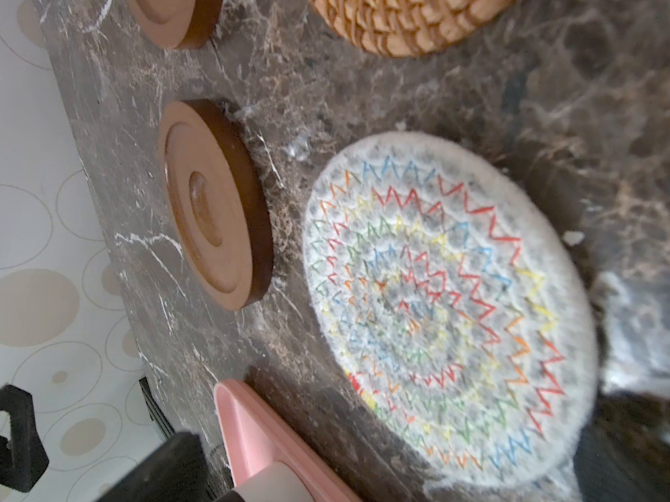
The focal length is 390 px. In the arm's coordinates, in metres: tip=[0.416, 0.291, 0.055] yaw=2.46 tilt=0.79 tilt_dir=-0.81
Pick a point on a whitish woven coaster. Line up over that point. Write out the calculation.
Whitish woven coaster: pixel (447, 291)
Where the gripper would land: (460, 382)
Offset right in the picture ≈ -0.007 m
Offset up in the picture ≈ 0.026 m
Picture right, in the arm's axes = (cos(yaw), sin(yaw)) = (cos(2.46), sin(2.46)) = (-0.777, 0.630)
Picture up, in the arm's axes = (-sin(yaw), cos(yaw)) = (-0.630, -0.777)
Move = offset right × picture right + offset up × picture up = -0.007 × (-0.777, 0.630) + 0.026 × (-0.630, -0.777) = (-0.011, -0.025) m
New position = tip + move = (0.416, 0.291) + (-0.011, -0.025) = (0.405, 0.266) m
Length of the move = √((-0.011)² + (-0.025)²) = 0.027 m
Already lined up (within 0.02 m)? 0.027 ≥ 0.02, so no
